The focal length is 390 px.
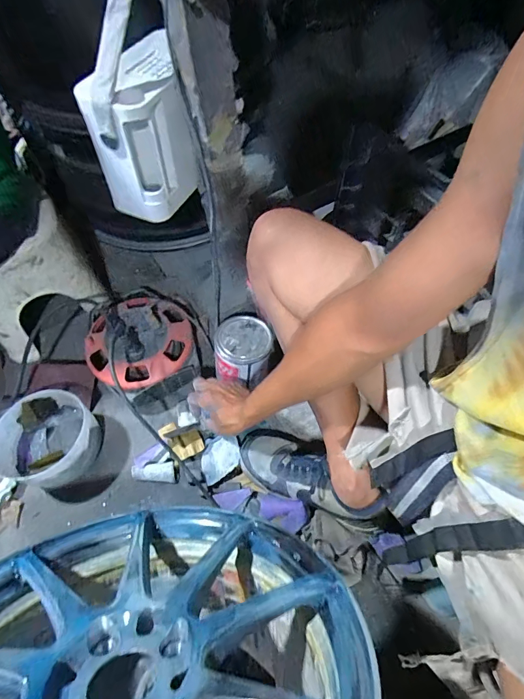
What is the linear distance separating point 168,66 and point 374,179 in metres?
0.372

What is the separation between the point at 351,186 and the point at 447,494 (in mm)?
546

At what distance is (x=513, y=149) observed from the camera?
0.220 metres

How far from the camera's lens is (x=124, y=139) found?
0.510m

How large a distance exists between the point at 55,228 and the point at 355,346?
23.76 inches

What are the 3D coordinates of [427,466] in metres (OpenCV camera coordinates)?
(0.168, 0.121, 0.382)

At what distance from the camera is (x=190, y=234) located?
94.7 cm

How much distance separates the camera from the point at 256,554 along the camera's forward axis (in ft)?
1.510

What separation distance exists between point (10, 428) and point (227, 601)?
17.94 inches

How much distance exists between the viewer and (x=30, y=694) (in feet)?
0.959

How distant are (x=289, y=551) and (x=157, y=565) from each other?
195 millimetres

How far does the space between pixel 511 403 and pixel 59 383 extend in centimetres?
72.3

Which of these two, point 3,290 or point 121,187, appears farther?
point 3,290

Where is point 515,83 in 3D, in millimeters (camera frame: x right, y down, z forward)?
(129, -134, 211)

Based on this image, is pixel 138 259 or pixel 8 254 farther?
pixel 138 259

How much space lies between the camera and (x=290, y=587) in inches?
14.37

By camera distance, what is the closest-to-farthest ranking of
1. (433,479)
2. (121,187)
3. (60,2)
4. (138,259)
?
(433,479) < (121,187) < (60,2) < (138,259)

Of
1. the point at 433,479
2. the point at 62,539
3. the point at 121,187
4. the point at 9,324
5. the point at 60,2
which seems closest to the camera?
the point at 433,479

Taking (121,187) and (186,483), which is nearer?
(121,187)

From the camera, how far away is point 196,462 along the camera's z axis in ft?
2.268

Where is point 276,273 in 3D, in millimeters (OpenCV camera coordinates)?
(18, -91, 493)

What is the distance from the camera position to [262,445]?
0.670m

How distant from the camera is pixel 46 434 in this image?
685 mm
